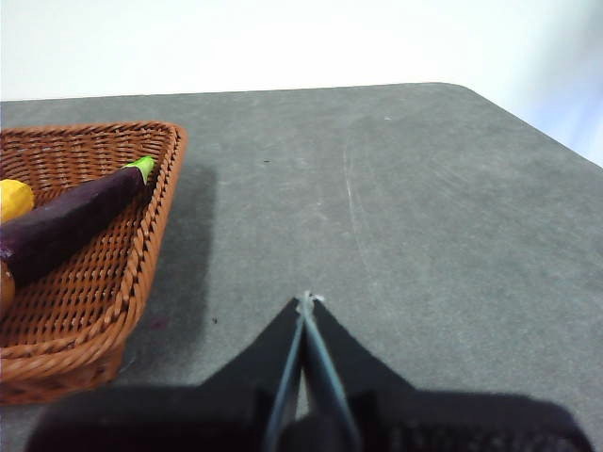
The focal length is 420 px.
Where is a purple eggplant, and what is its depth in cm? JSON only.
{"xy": [39, 240], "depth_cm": 27.8}
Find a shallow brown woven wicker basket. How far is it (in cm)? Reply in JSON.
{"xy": [68, 324], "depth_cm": 26.7}
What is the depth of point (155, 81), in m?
0.680
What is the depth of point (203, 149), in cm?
51.0
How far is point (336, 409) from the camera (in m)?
0.080
